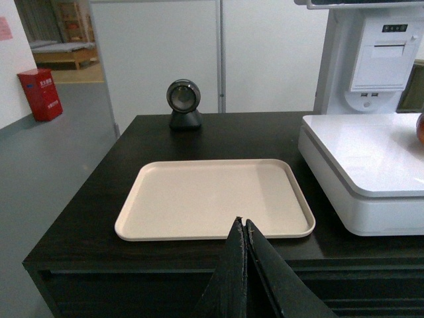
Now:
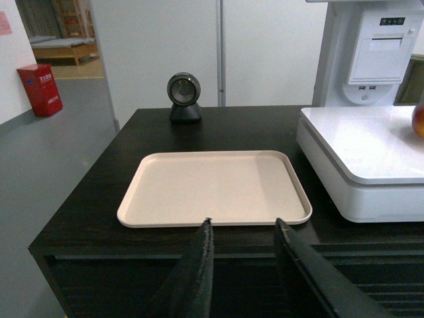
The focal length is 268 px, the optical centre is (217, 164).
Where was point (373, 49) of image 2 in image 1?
[375, 56]
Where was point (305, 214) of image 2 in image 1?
[308, 226]
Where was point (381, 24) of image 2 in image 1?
[383, 31]
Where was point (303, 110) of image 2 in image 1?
[304, 117]
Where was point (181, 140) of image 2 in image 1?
[181, 148]
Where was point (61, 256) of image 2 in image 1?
[57, 270]
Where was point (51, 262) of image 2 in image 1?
[46, 277]
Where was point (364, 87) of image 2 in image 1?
[366, 94]
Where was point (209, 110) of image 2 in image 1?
[209, 116]
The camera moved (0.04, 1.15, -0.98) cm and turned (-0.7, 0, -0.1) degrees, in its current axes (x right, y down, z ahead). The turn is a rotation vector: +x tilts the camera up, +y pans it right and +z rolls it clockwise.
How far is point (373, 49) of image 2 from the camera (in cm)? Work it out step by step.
Match in image 1: (375, 56)
Lens distortion: small
Corrected for the turn = (375, 56) rotated by (0.7, 0, 0.1) degrees = (376, 52)
Parallax in x = 376 - 373 = 3 px, too small to triangulate
Depth by eye ~ 56.4 cm
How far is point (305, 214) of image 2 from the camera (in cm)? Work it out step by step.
Match in image 1: (308, 226)
Lens distortion: small
Corrected for the turn = (308, 226) rotated by (0.7, 0, 0.1) degrees = (308, 223)
Parallax in y = 223 - 214 = 9 px, too small to triangulate
Depth by eye ~ 41.1 cm
